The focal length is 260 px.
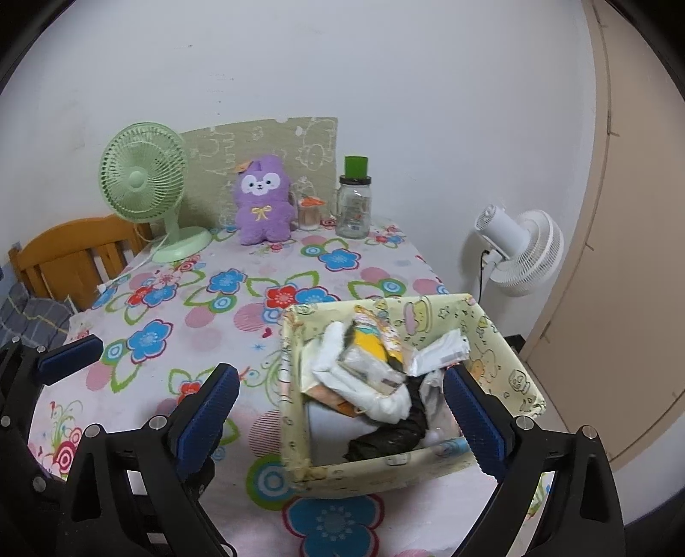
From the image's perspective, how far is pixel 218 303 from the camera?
399 mm

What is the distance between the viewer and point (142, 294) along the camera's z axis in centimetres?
41.1

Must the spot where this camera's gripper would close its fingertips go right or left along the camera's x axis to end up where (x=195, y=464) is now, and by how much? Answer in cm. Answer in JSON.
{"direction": "left", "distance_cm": 4.8}

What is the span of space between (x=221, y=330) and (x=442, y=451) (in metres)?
0.320

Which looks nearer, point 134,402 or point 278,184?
point 134,402

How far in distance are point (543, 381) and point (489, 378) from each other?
128.9 centimetres

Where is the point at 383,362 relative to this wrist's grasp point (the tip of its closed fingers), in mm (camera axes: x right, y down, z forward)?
(29, 12, 50)

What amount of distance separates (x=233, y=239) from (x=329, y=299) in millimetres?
340

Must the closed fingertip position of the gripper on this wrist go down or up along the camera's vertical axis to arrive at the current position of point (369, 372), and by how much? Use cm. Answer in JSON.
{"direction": "down", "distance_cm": 1.9}

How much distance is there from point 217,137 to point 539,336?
1.570m

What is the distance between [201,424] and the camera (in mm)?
72

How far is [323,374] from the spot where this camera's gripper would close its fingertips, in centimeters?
6.5

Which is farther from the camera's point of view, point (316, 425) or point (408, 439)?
point (316, 425)

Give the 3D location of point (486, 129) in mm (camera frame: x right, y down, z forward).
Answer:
(443, -498, 595)

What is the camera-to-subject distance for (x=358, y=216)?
574 millimetres

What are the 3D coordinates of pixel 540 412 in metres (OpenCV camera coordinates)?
(0.154, 0.091, 0.144)

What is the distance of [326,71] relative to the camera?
0.481 metres

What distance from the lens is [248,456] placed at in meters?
0.208

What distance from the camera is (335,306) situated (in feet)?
0.799

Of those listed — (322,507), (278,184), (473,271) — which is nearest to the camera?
(322,507)

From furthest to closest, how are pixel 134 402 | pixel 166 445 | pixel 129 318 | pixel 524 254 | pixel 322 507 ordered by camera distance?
pixel 524 254
pixel 129 318
pixel 134 402
pixel 322 507
pixel 166 445

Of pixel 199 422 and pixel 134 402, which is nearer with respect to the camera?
pixel 199 422

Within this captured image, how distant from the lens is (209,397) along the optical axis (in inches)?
3.22

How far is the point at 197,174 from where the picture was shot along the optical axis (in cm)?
58.1

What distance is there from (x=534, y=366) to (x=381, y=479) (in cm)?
144.1

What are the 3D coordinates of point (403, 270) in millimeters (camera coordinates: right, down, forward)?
(121, -45, 497)
